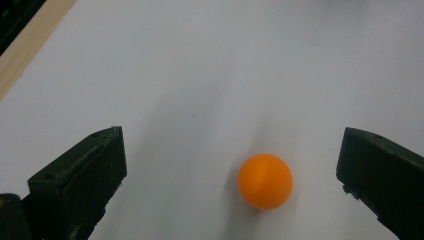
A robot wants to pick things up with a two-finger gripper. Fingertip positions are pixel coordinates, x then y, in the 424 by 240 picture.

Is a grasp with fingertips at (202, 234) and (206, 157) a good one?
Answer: No

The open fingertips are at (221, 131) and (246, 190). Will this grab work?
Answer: No

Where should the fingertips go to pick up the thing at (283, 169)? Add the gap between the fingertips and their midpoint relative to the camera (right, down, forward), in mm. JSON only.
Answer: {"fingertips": [[229, 165], [301, 203]], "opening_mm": 62, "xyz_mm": [41, 51, 174]}

